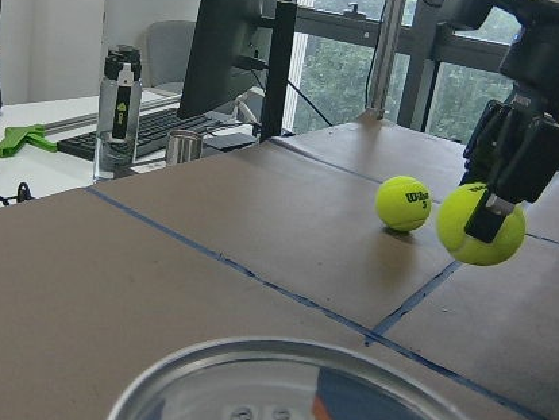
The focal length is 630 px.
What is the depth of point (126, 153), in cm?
104.4
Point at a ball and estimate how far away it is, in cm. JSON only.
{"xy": [404, 204], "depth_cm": 75.4}
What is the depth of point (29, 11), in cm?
259.0
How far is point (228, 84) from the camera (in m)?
1.188
